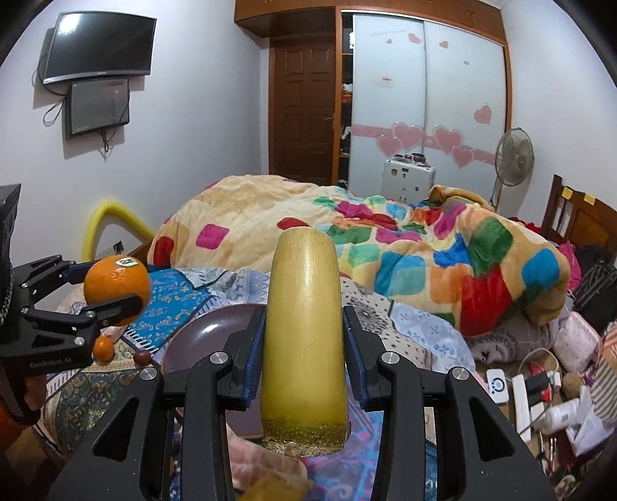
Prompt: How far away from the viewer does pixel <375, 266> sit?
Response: ~20.4 inches

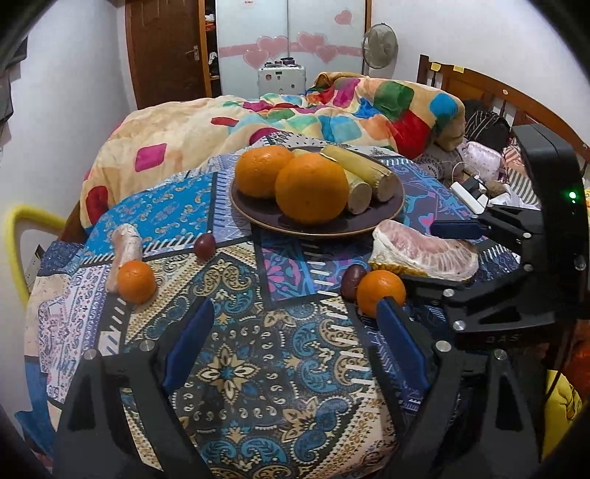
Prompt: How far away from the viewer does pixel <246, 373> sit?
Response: ~4.7 inches

